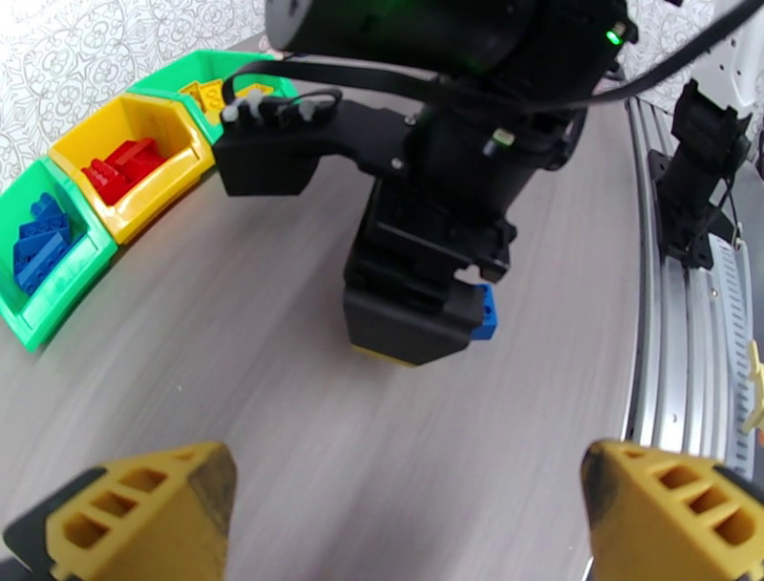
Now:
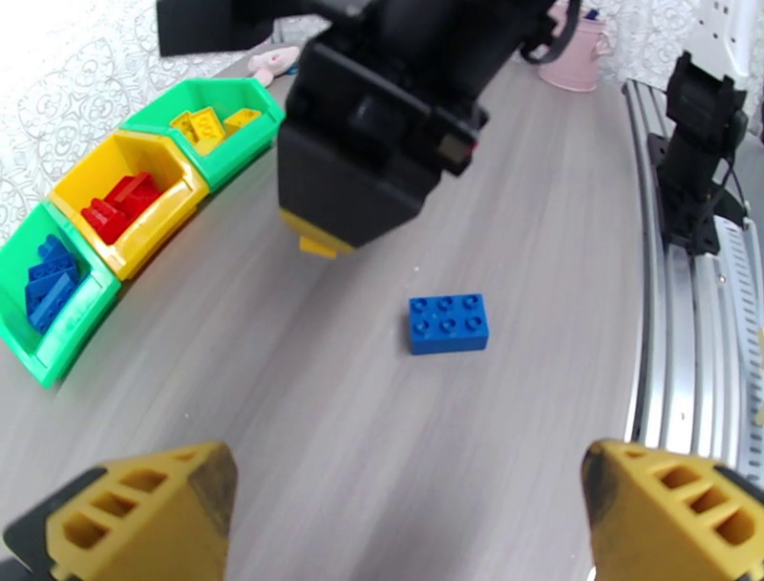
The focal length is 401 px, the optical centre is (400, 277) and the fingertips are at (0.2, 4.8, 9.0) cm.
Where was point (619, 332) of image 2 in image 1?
[616, 335]
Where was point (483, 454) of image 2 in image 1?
[485, 447]
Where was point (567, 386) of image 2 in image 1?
[567, 384]
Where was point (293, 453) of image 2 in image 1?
[292, 435]
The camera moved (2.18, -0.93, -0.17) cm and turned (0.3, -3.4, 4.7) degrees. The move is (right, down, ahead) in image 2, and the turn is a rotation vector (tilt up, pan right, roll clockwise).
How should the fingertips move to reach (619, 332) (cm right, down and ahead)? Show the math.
Match in image 1: (616, 335)
Lens distortion: too large to triangulate
Depth by eye ≈ 25.0 cm
Right of the camera ≈ 15.6 cm
Down from the camera ≈ 3.9 cm
From the fingertips = (right, down, depth) − fingertips = (15.6, 3.9, 25.0) − (0.2, 4.8, 9.0) = (15.4, -0.9, 16.0) cm
Is that point where the fingertips would close? no
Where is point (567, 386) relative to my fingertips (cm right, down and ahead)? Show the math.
Match in image 1: (567, 384)
Lens distortion: small
With the camera's turn undone = (567, 384) rotated by (-0.3, 3.4, -4.7) degrees = (605, 374)
Parallax in x = 605 − 567 = 38 px
Pixels from centre = 605 − 400 = 205 px
Depth = (focal length × move right − pixels from centre × move ahead) ÷ parallax = (401 × 2.18 − 205 × (-0.17)) ÷ 38 = (874.18 − (-34.85)) ÷ 38 = 909.03 ÷ 38 = 23.9 cm
Right of the camera ≈ 11.0 cm
Down from the camera ≈ 7.2 cm
From the fingertips = (right, down, depth) − fingertips = (11.0, 7.2, 23.9) − (0.2, 4.8, 9.0) = (10.8, 2.4, 14.9) cm
Is that point where the fingertips would close? no
